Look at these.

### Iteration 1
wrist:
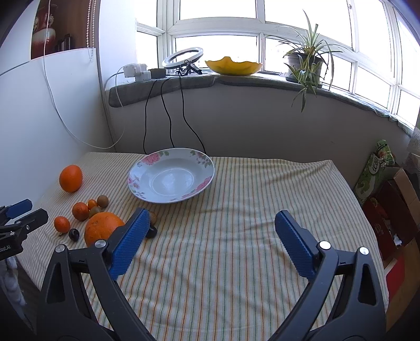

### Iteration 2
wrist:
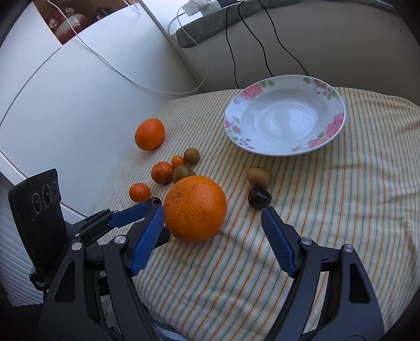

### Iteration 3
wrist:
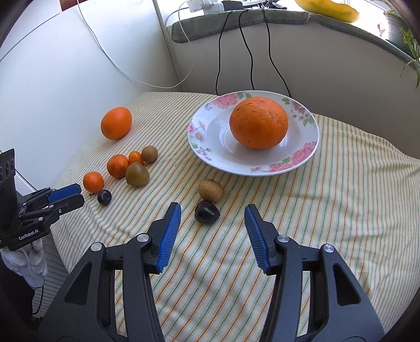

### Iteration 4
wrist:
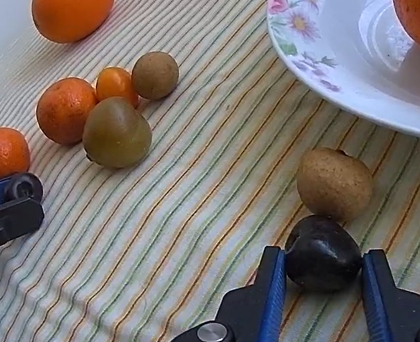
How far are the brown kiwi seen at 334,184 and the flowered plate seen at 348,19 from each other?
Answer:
It comes to 9.9 centimetres.
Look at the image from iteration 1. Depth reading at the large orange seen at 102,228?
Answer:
16.8 centimetres or so.
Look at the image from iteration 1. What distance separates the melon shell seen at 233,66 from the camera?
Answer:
41.2 centimetres, roughly.
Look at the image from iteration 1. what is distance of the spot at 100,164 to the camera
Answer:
Roughly 39.9 centimetres.
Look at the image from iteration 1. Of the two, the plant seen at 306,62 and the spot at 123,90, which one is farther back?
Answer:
The spot at 123,90 is further.
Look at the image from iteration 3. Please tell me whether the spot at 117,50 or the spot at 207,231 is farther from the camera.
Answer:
The spot at 117,50.
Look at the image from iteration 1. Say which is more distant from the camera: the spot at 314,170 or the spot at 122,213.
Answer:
The more distant is the spot at 314,170.
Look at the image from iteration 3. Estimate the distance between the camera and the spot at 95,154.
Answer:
29.3 centimetres.
